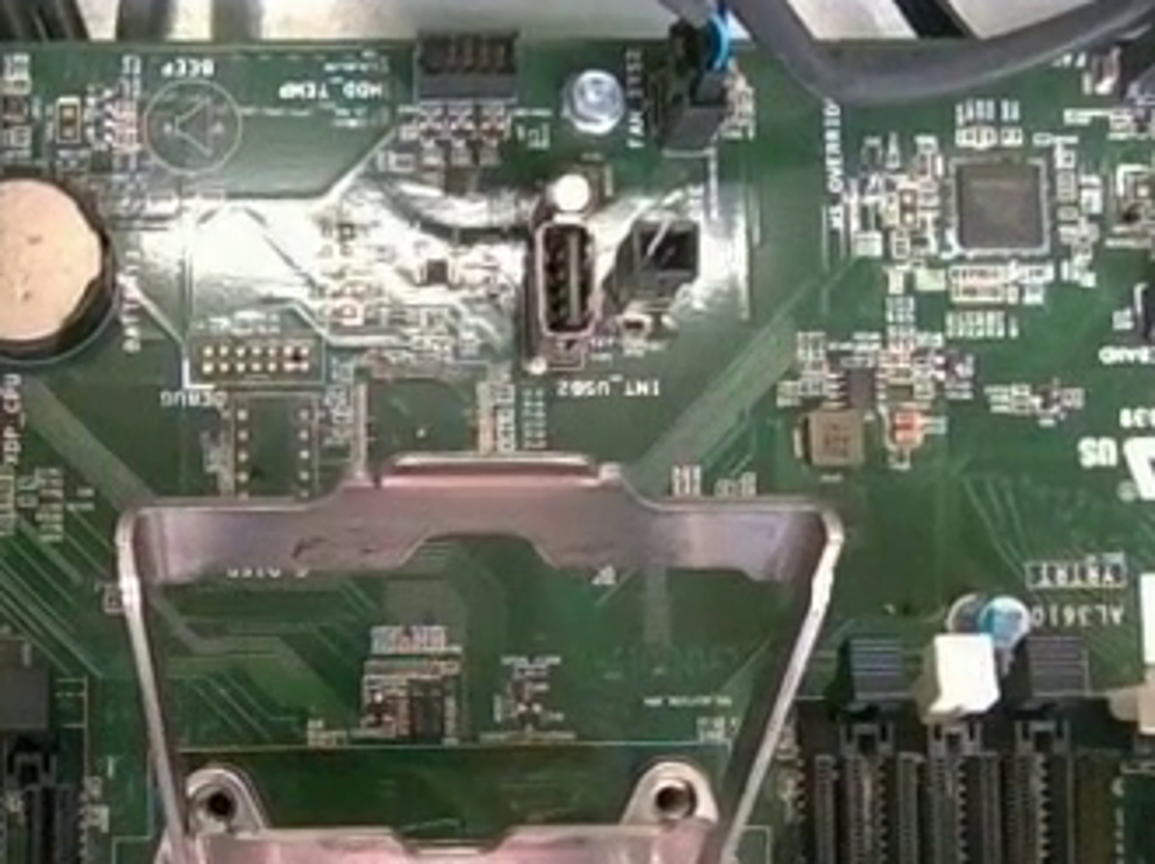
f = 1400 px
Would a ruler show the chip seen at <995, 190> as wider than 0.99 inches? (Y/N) N
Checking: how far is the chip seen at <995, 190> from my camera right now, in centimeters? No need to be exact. 17 centimeters
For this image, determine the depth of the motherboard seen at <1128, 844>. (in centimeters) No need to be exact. 16 centimeters
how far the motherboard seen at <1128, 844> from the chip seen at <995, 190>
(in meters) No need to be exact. 0.08 meters
